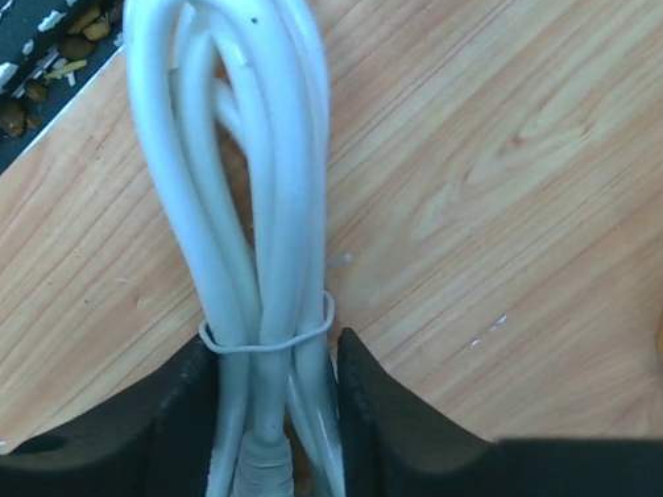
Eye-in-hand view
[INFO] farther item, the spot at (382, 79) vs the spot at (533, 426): the spot at (533, 426)
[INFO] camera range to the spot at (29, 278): 13.9 cm
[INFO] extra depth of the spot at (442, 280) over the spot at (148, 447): 7.7 cm
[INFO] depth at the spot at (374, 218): 14.6 cm
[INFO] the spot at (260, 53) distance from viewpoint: 10.0 cm
